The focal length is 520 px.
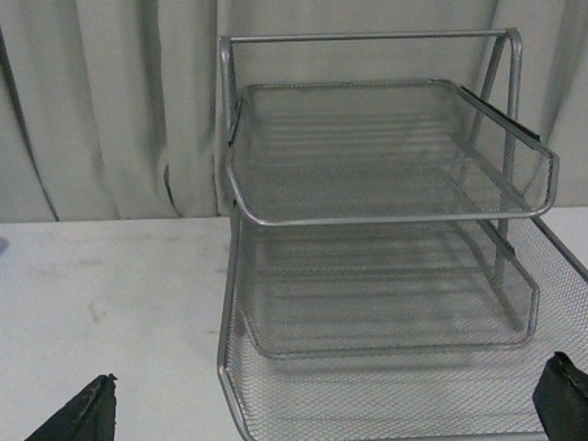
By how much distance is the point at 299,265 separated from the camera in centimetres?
63.8

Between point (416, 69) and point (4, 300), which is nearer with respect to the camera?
point (4, 300)

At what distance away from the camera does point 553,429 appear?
96 millimetres

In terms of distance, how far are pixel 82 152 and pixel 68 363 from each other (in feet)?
1.04

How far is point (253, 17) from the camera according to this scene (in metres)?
0.63

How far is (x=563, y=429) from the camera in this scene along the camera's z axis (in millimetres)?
92

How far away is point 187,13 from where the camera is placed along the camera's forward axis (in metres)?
0.59

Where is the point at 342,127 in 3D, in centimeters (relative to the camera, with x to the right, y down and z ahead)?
(6.4, -12.4, 71.2)

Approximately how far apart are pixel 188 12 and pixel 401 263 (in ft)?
1.25

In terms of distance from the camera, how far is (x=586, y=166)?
0.75 m

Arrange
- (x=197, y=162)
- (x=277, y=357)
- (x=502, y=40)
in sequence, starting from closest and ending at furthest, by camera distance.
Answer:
1. (x=277, y=357)
2. (x=502, y=40)
3. (x=197, y=162)

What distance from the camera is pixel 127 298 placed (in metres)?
0.58

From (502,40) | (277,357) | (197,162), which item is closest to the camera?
(277,357)

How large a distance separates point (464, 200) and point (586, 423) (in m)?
0.50

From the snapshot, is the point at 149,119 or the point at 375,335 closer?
the point at 375,335

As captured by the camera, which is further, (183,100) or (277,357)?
(183,100)

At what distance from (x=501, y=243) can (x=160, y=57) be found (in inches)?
17.31

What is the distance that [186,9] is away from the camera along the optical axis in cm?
58.5

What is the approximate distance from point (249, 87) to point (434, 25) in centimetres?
23.6

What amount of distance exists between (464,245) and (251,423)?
0.46 metres

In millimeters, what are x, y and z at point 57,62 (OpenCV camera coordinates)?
(-289, -193, 630)

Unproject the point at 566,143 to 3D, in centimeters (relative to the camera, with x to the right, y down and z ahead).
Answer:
(36.9, -10.3, 72.9)

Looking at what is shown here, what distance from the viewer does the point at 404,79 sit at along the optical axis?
2.252 ft
